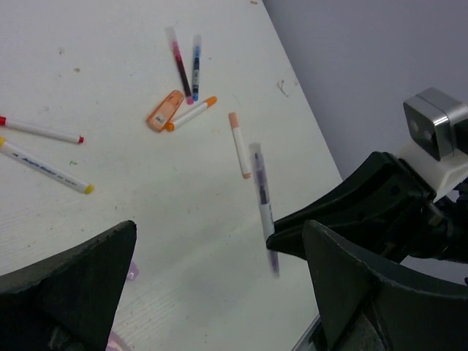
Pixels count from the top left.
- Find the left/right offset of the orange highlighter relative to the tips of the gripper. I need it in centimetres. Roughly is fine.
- From here, 10 centimeters to the left.
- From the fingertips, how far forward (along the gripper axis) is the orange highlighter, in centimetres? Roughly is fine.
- 26 centimeters in the pointing direction.
